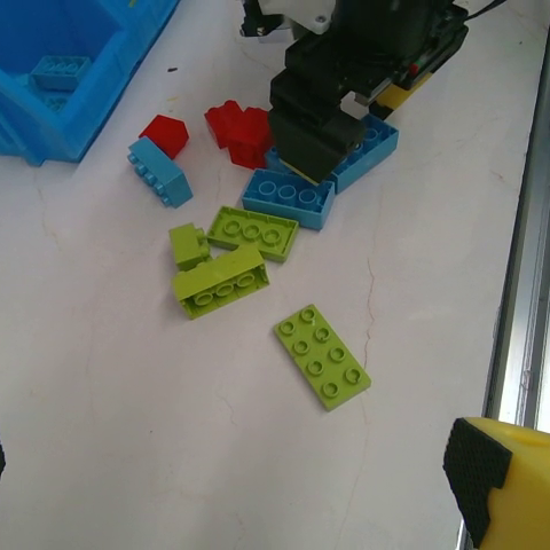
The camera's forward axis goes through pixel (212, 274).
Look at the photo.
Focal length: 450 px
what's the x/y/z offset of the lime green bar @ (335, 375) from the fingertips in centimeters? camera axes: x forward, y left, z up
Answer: 18.2, -7.4, -2.7
